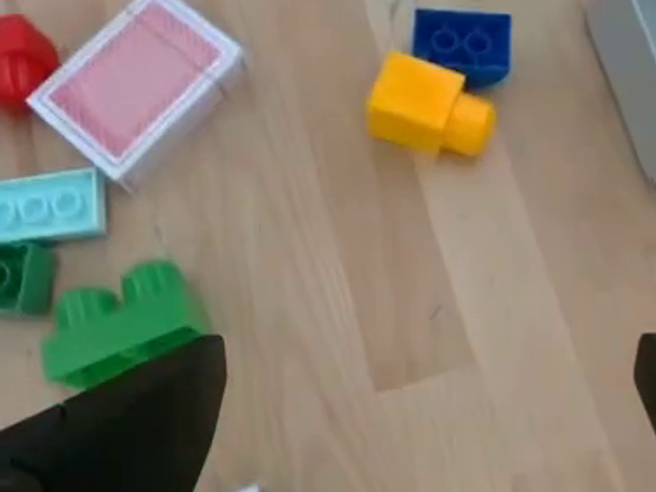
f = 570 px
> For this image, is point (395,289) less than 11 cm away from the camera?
no
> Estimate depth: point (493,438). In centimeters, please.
Looks like 24.2 cm.
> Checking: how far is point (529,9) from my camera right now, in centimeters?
Roughly 29.8 cm from the viewpoint.
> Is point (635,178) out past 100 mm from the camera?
yes
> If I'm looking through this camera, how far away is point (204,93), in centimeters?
Somewhere near 28.3 cm.
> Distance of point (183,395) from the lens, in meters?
Its depth is about 0.089 m.
